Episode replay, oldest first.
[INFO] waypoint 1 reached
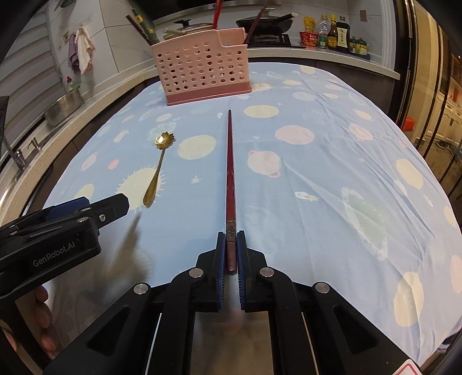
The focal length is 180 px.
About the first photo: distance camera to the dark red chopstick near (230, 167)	6.7 in
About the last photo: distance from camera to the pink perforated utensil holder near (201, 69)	11.0 in
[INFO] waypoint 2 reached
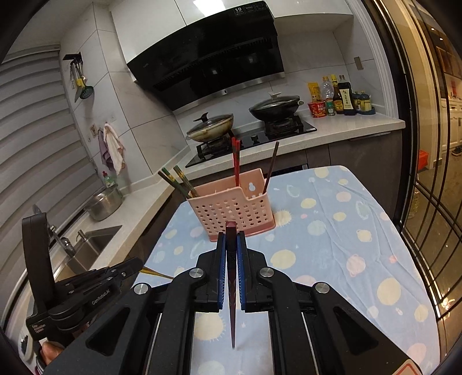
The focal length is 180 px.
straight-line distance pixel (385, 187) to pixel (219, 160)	39.9 in
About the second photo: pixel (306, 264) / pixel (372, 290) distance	5.9 in
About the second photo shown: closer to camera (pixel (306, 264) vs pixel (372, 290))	pixel (372, 290)
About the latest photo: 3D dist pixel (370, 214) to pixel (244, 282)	17.0 in
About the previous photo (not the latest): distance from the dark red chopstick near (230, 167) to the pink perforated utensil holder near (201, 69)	9.8 in
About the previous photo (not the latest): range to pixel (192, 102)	12.8 in
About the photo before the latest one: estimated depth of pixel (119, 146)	10.0 in
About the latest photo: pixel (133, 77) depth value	33.5 in
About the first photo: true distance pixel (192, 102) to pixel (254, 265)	13.3 in
